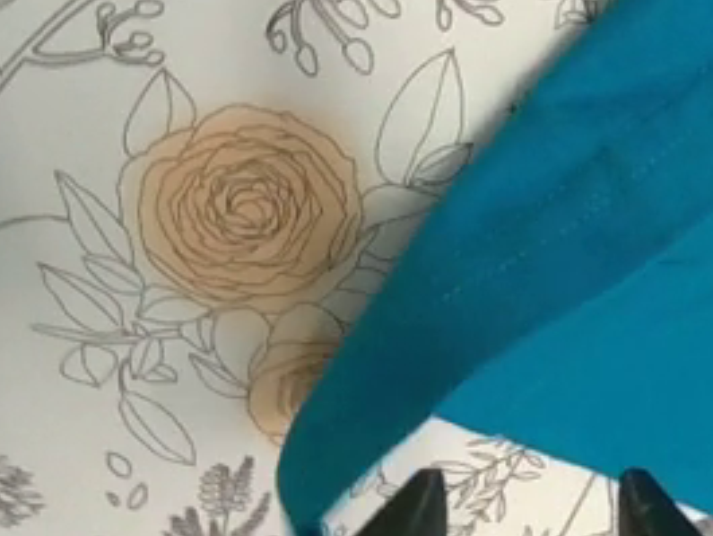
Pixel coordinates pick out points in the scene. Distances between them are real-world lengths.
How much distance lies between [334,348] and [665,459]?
81 mm

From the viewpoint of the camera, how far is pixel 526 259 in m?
0.191

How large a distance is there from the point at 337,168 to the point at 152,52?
0.035m

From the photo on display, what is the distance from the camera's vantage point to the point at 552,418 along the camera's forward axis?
0.219 meters

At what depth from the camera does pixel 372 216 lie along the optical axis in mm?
193

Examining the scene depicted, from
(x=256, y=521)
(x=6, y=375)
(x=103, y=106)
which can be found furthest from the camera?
(x=256, y=521)

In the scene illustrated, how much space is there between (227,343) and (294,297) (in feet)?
0.051

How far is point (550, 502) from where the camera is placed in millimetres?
233

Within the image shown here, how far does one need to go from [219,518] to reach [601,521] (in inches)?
3.39

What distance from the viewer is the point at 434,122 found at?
18.6 centimetres

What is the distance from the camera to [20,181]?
0.184m

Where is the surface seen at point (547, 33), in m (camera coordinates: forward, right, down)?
(0.180, 0.032, -0.040)

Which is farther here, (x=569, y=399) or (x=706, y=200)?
(x=569, y=399)

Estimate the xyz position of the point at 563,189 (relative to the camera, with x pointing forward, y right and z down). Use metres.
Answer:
(0.188, 0.037, -0.014)

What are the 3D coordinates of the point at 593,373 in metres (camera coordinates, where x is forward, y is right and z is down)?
(0.213, 0.049, 0.022)

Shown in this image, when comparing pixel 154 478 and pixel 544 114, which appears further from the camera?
pixel 154 478

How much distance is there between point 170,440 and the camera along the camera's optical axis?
0.212 m

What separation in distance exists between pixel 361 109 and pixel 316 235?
0.025m

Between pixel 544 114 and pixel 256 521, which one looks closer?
pixel 544 114

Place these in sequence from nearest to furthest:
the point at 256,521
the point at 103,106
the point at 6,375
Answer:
the point at 103,106, the point at 6,375, the point at 256,521

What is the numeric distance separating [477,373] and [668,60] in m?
0.070

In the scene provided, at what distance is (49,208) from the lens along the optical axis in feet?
0.611

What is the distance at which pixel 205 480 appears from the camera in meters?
0.218
